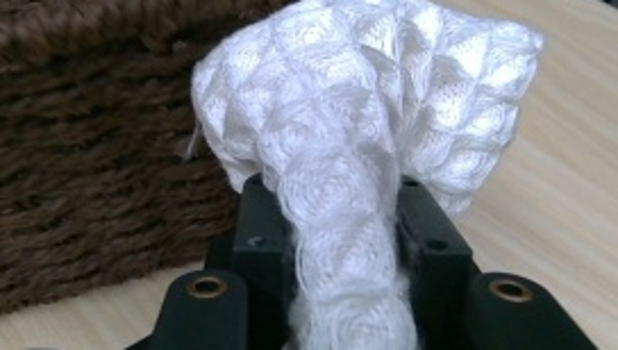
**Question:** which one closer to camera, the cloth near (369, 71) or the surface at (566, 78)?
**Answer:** The cloth near (369, 71).

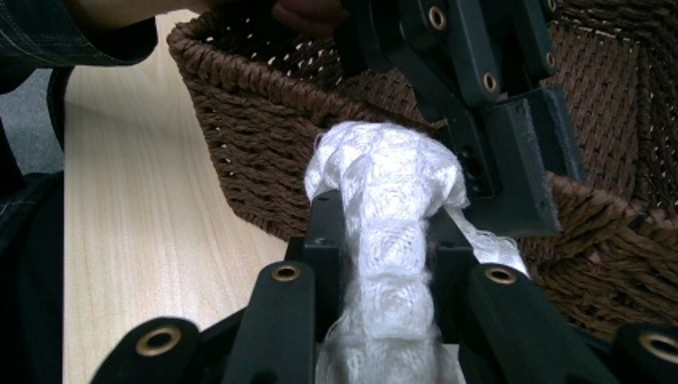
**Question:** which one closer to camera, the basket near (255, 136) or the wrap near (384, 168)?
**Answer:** The wrap.

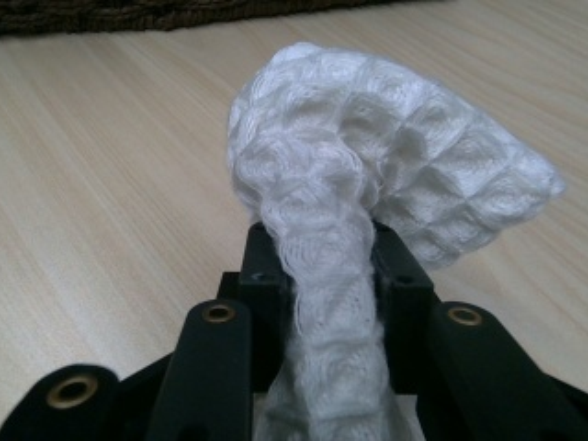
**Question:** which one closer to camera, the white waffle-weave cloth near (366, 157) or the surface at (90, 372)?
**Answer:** The surface at (90, 372).

